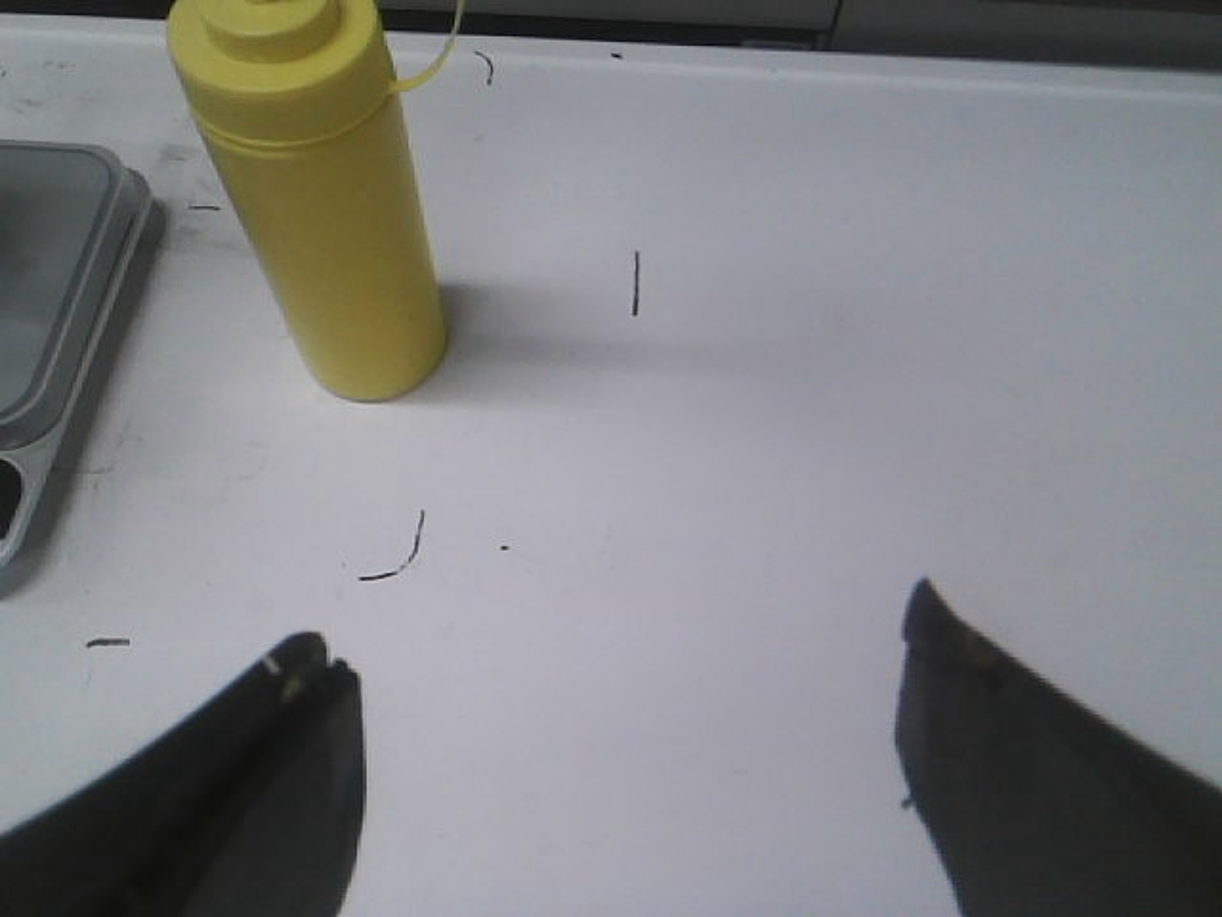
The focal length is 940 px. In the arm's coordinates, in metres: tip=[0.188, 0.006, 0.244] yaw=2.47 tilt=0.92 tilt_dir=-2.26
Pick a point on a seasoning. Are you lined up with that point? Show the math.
Seasoning: pixel (316, 201)
Going straight down, the gripper lands at: (622, 903)
Gap right in the image ≈ -0.093 m
Gap up in the image ≈ 0.186 m
Image right, in the arm's axes = (cos(yaw), sin(yaw)) = (cos(2.47), sin(2.47)) = (-0.783, 0.622)
Image up, in the arm's axes = (-sin(yaw), cos(yaw)) = (-0.622, -0.783)
Move = gap right · image right + gap up · image up = -0.093 · (-0.783, 0.622) + 0.186 · (-0.622, -0.783) = (-0.043, -0.203) m
New position = tip + move = (0.188, 0.006) + (-0.043, -0.203) = (0.145, -0.197) m
Distance to move = √((-0.043)² + (-0.203)²) = 0.208 m
Lined up (within 0.02 m)? 0.208 ≥ 0.02, so no
